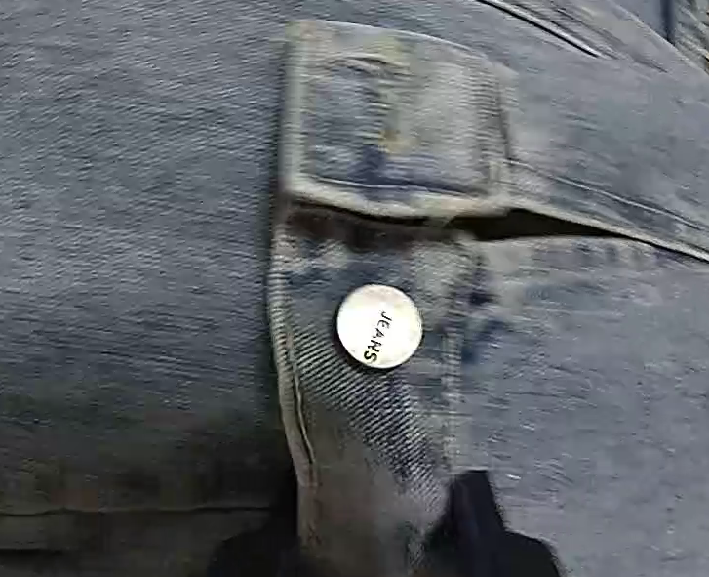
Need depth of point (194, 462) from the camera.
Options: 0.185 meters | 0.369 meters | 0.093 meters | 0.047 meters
0.093 meters
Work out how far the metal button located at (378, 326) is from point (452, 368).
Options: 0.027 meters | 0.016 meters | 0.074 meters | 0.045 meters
0.016 meters
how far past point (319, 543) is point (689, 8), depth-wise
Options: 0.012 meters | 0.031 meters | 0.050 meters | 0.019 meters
0.050 meters
